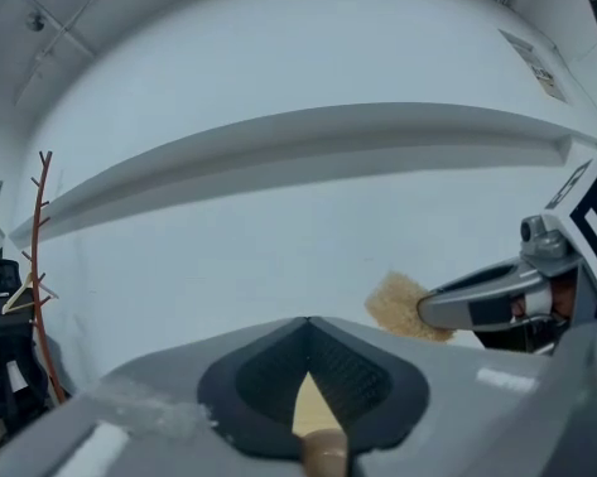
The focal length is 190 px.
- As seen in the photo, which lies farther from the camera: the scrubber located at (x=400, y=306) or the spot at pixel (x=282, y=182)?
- The spot at pixel (x=282, y=182)
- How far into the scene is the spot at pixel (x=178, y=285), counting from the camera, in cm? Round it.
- About 60 cm
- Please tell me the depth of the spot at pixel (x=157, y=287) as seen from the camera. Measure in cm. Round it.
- About 61 cm
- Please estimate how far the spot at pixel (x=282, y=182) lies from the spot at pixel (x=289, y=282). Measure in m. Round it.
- About 0.31 m
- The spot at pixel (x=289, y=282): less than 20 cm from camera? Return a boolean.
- False
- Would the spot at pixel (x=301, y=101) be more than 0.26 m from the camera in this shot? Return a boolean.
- True
